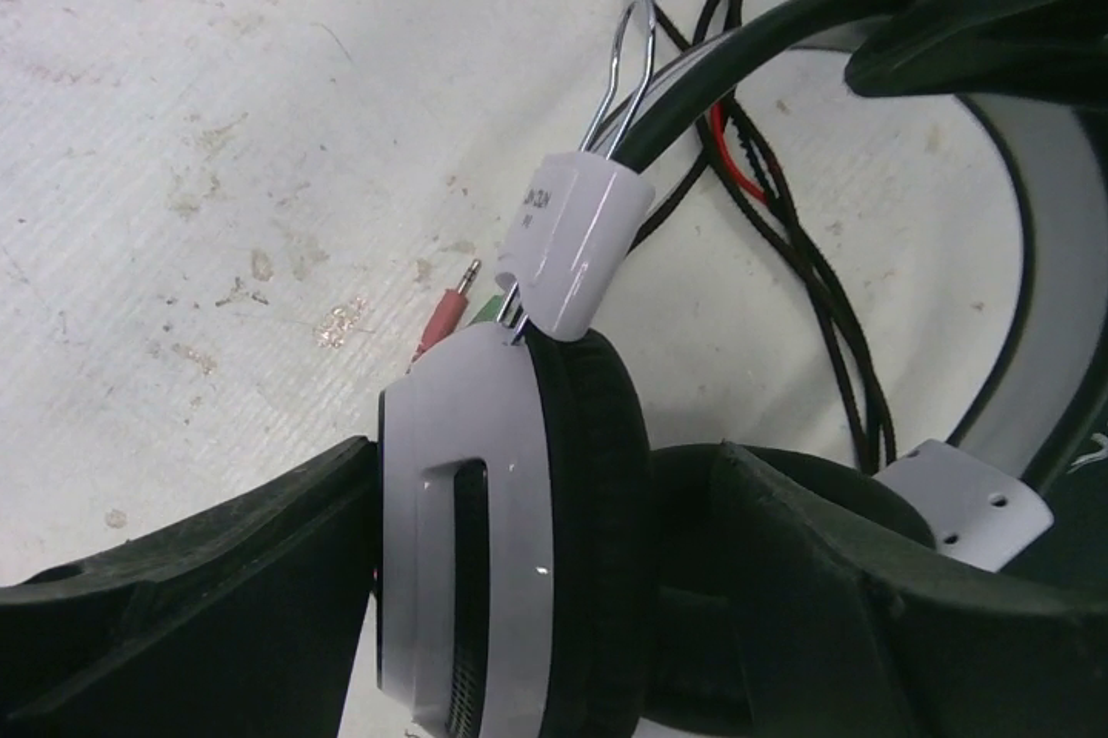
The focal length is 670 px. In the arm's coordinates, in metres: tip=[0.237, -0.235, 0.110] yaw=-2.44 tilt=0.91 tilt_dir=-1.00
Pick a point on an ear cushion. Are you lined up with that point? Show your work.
Ear cushion: pixel (599, 452)
Going straight down, the gripper lands at: (542, 452)
Offset right in the image ~ 0.006 m
Offset up in the image ~ 0.003 m
Image right, in the arm's axes = (cos(yaw), sin(yaw)) = (cos(-2.44), sin(-2.44)) = (-0.764, -0.645)
Image up, in the arm's axes = (-sin(yaw), cos(yaw)) = (0.645, -0.764)
Move = offset right * image right + offset up * image up = 0.006 * (-0.764, -0.645) + 0.003 * (0.645, -0.764) = (-0.003, -0.006) m
New position = tip + move = (0.237, -0.235) + (-0.003, -0.006) = (0.234, -0.241) m
Distance to move = sqrt((-0.003)**2 + (-0.006)**2) = 0.007 m
Lined up (within 0.02 m)? 0.007 < 0.02, so yes
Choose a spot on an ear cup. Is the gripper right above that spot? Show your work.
Ear cup: pixel (693, 692)
Going straight down, the gripper lands at: (542, 452)
Offset right in the image ~ 0.028 m
Offset up in the image ~ -0.046 m
Image right, in the arm's axes = (cos(yaw), sin(yaw)) = (cos(-2.44), sin(-2.44)) = (-0.764, -0.645)
Image up, in the arm's axes = (-sin(yaw), cos(yaw)) = (0.645, -0.764)
Move = offset right * image right + offset up * image up = 0.028 * (-0.764, -0.645) + (-0.046) * (0.645, -0.764) = (-0.051, 0.017) m
New position = tip + move = (0.237, -0.235) + (-0.051, 0.017) = (0.186, -0.218) m
Distance to move = sqrt((-0.051)**2 + 0.017**2) = 0.054 m
Lined up (within 0.02 m)? 0.054 >= 0.02, so no
